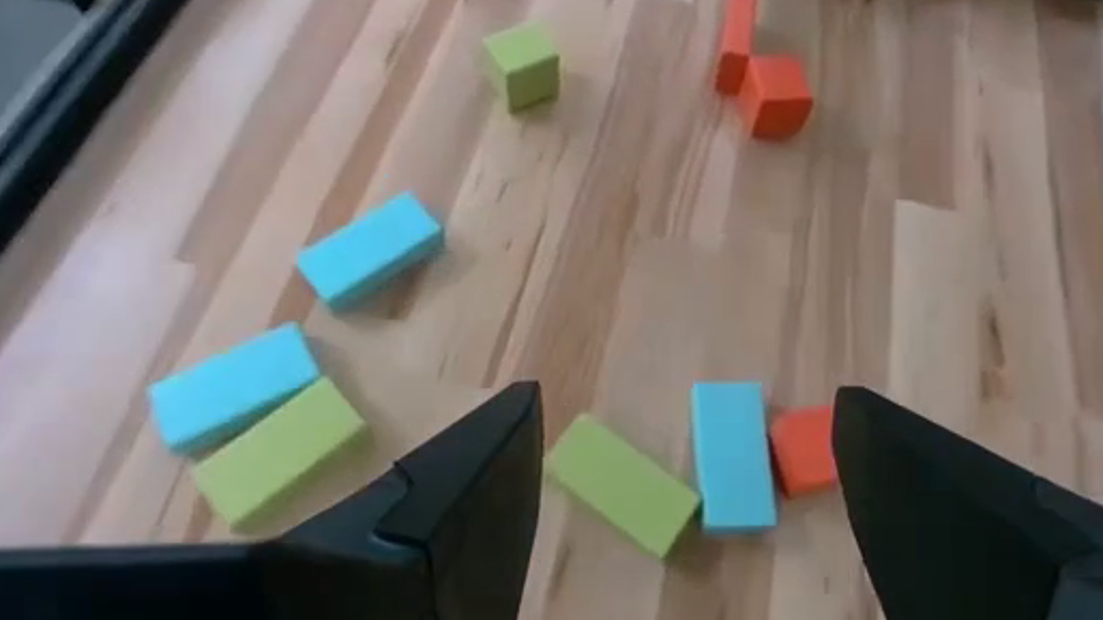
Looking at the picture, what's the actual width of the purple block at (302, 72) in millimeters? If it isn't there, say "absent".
absent
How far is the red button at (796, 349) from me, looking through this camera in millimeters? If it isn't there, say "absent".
absent
